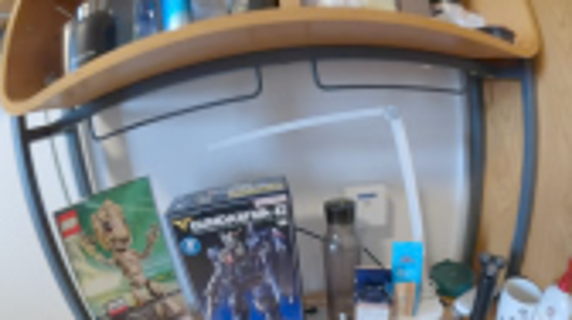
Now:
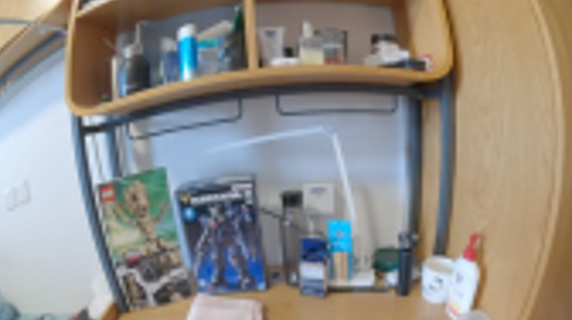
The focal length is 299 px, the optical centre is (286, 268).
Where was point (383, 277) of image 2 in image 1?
[450, 306]
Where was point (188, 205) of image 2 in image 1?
[189, 234]
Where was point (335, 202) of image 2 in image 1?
[387, 211]
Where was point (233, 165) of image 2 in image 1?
[250, 164]
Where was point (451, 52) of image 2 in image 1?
[534, 29]
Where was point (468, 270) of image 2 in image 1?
[560, 302]
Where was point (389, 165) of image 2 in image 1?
[446, 159]
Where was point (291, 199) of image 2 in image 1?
[339, 213]
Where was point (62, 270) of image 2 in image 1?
[40, 311]
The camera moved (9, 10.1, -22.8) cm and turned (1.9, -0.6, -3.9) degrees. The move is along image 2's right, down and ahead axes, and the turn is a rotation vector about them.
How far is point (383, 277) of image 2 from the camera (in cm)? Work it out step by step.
In image 1: (450, 306)
Lens distortion: too large to triangulate
Estimated depth ≈ 80.9 cm
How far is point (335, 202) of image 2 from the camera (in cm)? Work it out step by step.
In image 1: (387, 211)
Lens distortion: small
Without the rotation = (387, 211) rotated by (-1.9, 0.6, 3.9) degrees = (393, 228)
Disparity in x = 393 - 335 = 58 px
Pixels from centre = 393 - 286 = 107 px
Depth = (focal length × move right - pixels from centre × move ahead) / disparity = (299 × 9 - 107 × (-22.8)) / 58 = (2691 - (-2439.6)) / 58 = 5130.6 / 58 = 88.5 cm
